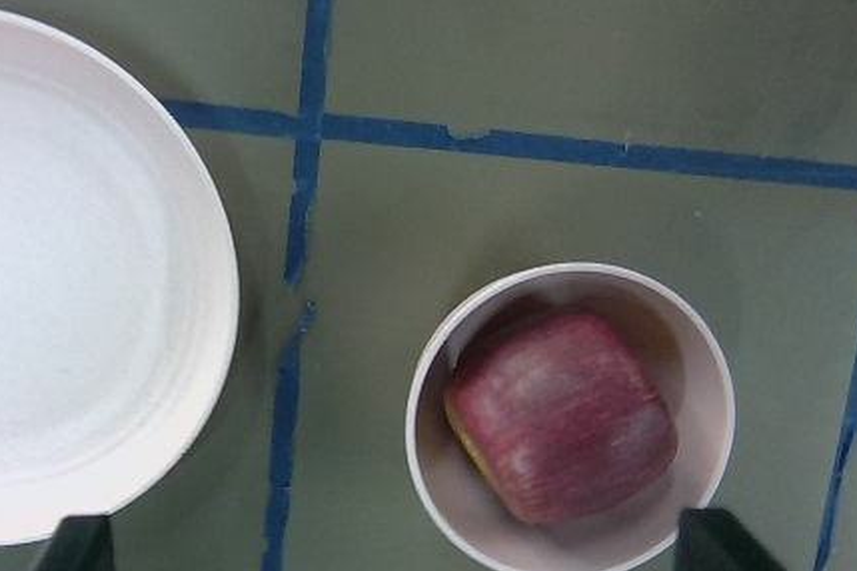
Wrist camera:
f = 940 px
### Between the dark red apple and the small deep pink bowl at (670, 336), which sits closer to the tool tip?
the dark red apple

